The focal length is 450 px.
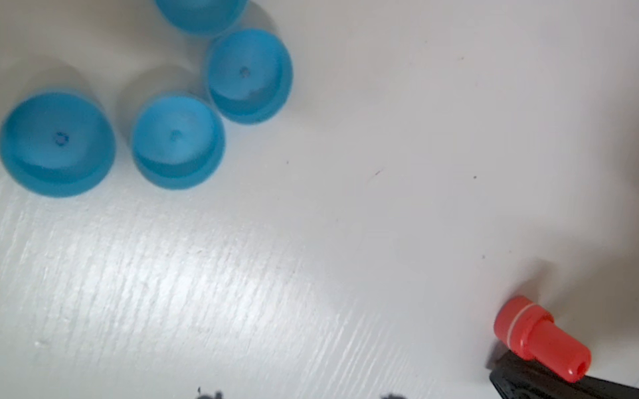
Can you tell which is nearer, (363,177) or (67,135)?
(67,135)

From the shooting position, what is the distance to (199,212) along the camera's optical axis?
0.461ft

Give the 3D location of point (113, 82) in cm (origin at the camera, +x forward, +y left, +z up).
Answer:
(11.5, 5.5, 2.9)

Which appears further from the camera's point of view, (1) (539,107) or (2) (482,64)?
(1) (539,107)

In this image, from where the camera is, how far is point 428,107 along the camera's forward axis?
0.545ft

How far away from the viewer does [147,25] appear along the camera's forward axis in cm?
11.3

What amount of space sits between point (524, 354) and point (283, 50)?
0.200m

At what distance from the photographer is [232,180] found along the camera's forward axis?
141 mm

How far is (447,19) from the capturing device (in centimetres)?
15.5

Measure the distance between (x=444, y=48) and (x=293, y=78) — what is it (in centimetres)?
5.9

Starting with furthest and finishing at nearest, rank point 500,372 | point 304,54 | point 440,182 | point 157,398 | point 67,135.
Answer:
point 500,372 → point 440,182 → point 157,398 → point 304,54 → point 67,135

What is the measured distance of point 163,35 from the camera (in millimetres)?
116

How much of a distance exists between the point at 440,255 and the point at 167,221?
0.392 ft

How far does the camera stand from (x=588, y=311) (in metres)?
0.281

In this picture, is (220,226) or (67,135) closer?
(67,135)

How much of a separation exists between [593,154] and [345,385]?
15.9 cm

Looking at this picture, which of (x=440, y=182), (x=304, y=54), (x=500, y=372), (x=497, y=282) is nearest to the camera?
(x=304, y=54)

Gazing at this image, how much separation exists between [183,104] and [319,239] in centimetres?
7.0

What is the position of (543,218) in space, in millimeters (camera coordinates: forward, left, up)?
(225, -110, -8)

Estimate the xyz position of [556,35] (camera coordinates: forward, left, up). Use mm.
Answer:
(182, -97, 63)

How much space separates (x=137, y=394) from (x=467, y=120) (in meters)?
0.154

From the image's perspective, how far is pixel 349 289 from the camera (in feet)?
0.602

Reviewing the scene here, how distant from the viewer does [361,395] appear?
0.696 ft
